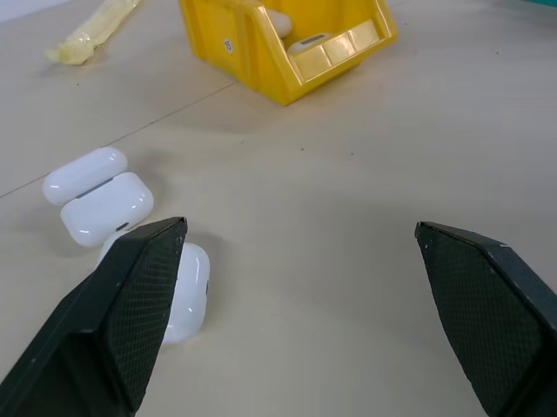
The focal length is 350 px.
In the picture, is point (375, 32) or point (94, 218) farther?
point (375, 32)

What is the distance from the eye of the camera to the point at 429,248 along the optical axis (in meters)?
0.096

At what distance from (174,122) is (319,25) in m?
0.171

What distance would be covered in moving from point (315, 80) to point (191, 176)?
12.3 cm

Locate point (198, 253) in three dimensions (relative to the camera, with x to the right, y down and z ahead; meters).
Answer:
(-0.040, 0.021, 0.175)

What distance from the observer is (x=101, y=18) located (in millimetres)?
442

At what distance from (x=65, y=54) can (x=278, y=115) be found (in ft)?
0.910

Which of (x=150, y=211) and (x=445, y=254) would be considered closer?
(x=445, y=254)

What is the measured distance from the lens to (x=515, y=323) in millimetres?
62

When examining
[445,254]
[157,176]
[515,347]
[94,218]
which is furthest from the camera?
[157,176]

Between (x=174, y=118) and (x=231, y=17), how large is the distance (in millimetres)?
95

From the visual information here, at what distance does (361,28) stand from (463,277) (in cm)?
26.8

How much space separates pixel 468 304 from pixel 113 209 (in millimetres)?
195

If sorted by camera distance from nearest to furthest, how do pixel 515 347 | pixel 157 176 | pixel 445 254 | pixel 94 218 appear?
pixel 515 347 < pixel 445 254 < pixel 94 218 < pixel 157 176

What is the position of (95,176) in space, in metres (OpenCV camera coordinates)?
(-0.114, -0.022, 0.213)

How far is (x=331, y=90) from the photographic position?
0.990ft

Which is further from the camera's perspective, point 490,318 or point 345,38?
point 345,38

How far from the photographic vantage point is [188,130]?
11.20 inches

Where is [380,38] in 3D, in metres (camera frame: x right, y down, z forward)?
(0.088, -0.148, 0.288)

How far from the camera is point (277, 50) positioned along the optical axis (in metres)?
0.248

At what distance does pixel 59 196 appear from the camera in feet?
0.677

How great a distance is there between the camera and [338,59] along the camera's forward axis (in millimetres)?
276

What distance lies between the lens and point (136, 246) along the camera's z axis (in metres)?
0.073
